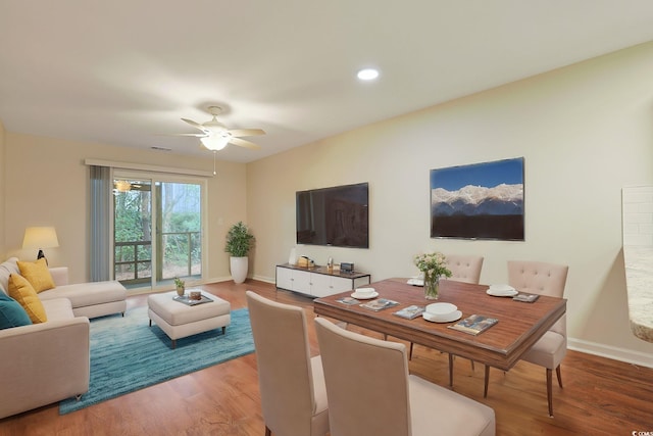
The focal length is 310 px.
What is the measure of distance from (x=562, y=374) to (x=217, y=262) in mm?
5963

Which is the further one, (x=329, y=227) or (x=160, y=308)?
(x=329, y=227)

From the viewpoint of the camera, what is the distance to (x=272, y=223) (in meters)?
6.40

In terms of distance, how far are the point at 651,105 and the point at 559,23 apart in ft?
3.65

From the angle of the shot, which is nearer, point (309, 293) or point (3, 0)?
point (3, 0)

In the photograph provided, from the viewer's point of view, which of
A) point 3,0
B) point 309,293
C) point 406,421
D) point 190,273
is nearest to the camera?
point 406,421

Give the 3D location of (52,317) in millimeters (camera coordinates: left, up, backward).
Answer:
(2532, -915, -2846)

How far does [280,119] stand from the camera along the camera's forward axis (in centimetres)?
420

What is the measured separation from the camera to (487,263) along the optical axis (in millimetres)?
3359

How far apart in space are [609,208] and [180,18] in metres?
3.76

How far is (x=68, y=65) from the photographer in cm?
269

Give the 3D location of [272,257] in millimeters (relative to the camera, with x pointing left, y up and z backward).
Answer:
(1109, -824, -6375)

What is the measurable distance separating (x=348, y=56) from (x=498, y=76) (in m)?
1.56

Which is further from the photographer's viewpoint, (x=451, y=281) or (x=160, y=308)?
(x=160, y=308)

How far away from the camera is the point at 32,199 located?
4.75 metres

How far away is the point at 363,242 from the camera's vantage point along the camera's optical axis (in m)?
4.58

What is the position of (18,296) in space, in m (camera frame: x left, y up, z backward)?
(2.48, -0.63, -2.48)

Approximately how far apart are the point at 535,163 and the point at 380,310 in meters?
2.44

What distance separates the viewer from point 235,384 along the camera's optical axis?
8.12 ft

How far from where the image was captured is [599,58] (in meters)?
2.73

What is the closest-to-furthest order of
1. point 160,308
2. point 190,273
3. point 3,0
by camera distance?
1. point 3,0
2. point 160,308
3. point 190,273

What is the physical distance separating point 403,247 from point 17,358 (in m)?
3.73

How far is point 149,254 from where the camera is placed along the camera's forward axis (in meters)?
5.82
